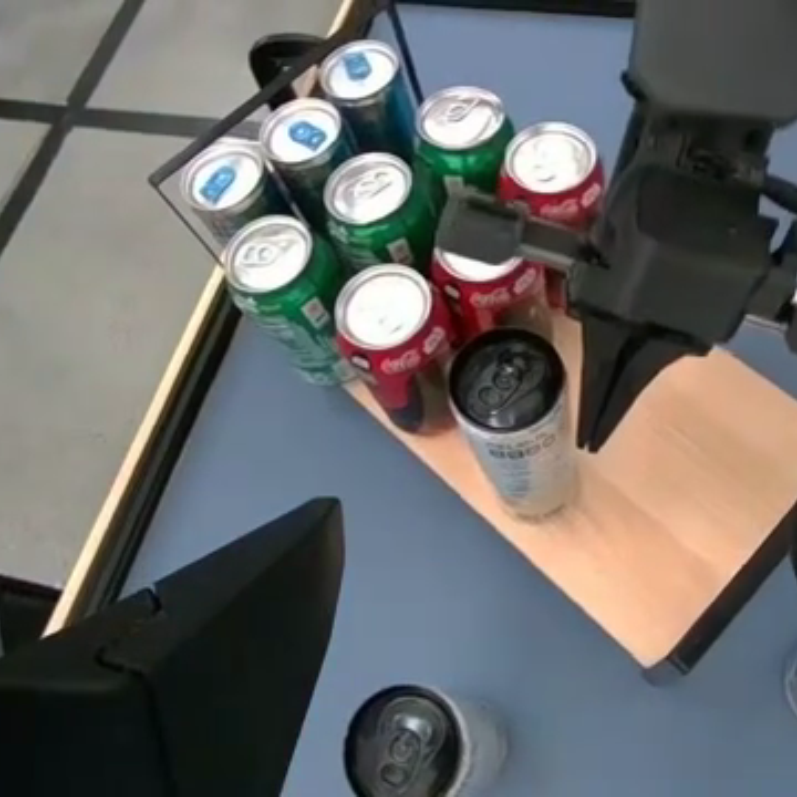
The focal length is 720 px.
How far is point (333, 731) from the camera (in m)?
0.46
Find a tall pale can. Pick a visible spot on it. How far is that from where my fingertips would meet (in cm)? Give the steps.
Where the fingertips would meet: pixel (568, 530), depth: about 11.0 cm
Tall pale can: pixel (514, 421), depth: about 33.5 cm
Forward = object depth - fingertip depth = 33.5 - 11.0 = 22.5 cm
Right of the fingertips: about -0.4 cm
Down from the fingertips: about -1.1 cm
Distance = sqrt(forward^2 + right^2 + down^2) = sqrt(22.5^2 + (-0.4)^2 + (-1.1)^2) = 22.5 cm
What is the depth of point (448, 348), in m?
0.42
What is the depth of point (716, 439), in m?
0.47
